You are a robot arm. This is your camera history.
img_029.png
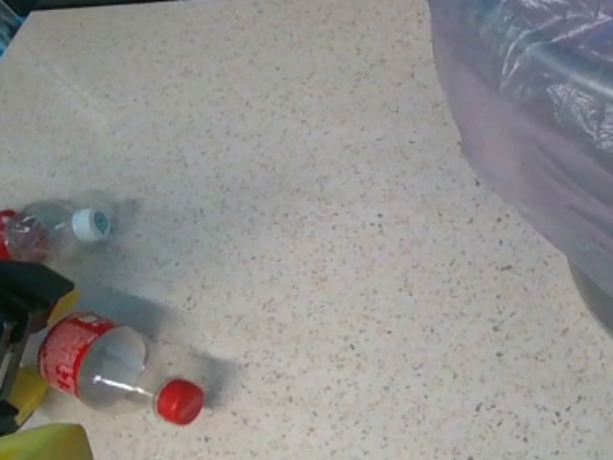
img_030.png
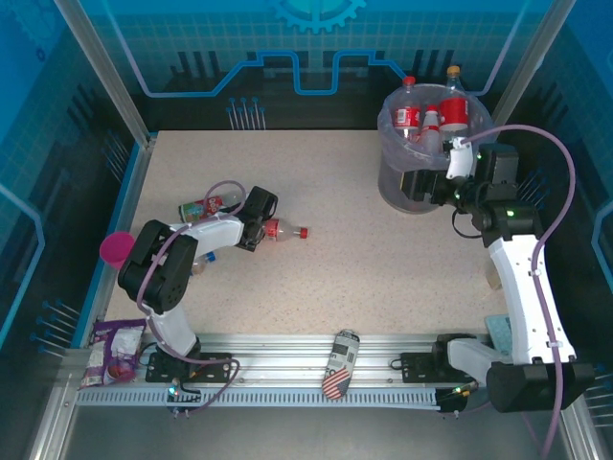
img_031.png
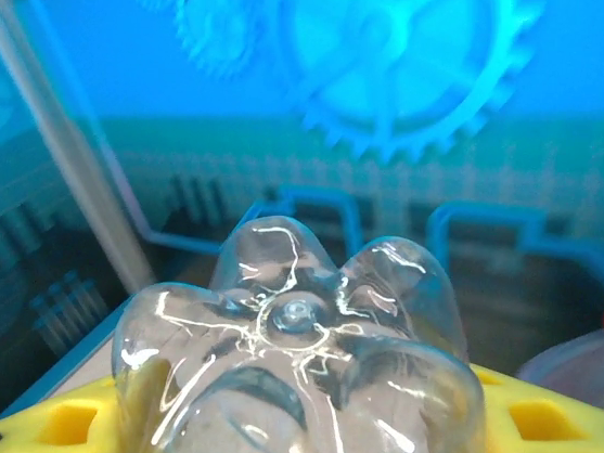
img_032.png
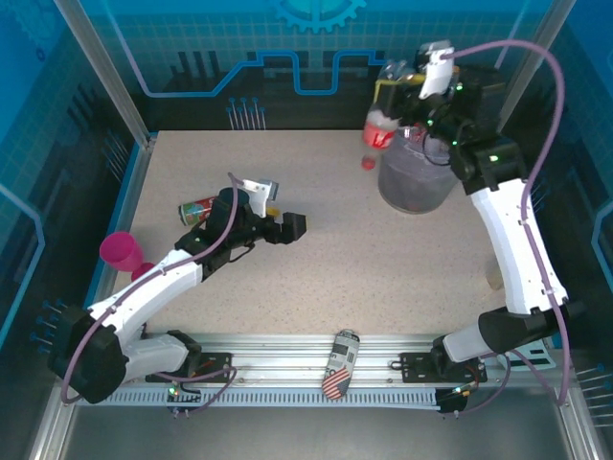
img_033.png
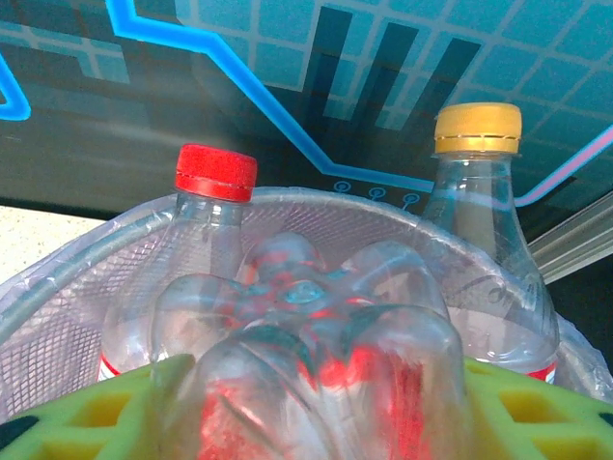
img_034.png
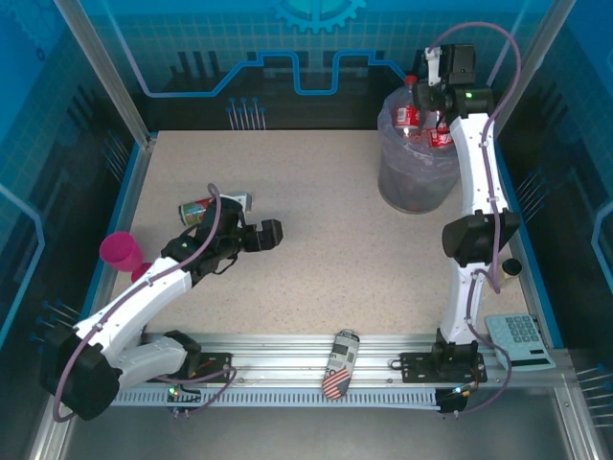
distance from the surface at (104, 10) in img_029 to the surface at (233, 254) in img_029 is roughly 44.5 cm
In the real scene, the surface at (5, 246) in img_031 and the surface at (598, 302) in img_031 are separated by 88.3 cm, point to point.
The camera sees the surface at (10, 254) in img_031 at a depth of 73.3 cm.
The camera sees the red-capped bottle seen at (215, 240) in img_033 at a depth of 15.1 cm.
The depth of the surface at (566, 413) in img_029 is 36.7 cm.
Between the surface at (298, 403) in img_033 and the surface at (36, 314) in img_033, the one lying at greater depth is the surface at (36, 314) in img_033.
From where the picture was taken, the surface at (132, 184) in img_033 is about 39.5 cm away.
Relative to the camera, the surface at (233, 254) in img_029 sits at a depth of 53.4 cm.
